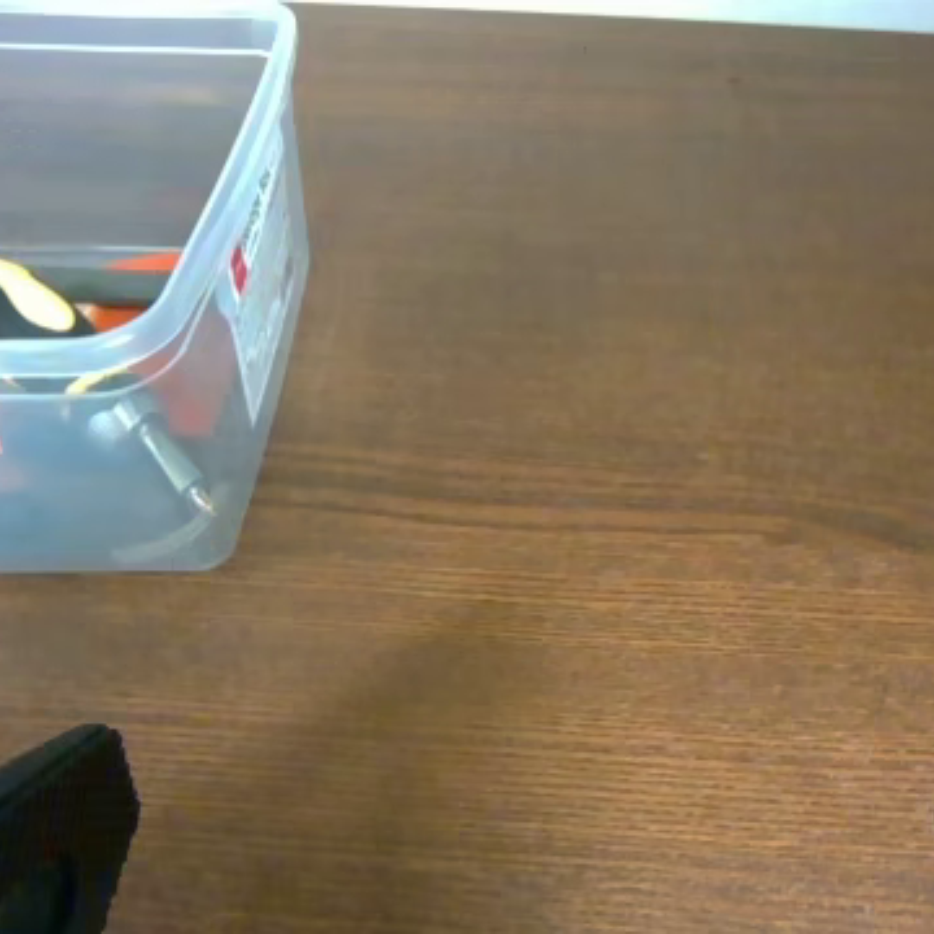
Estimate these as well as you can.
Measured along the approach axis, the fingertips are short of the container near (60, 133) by 26.1cm.
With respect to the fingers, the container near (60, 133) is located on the left.
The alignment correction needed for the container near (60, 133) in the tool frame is 17.8cm left and 5.4cm up.
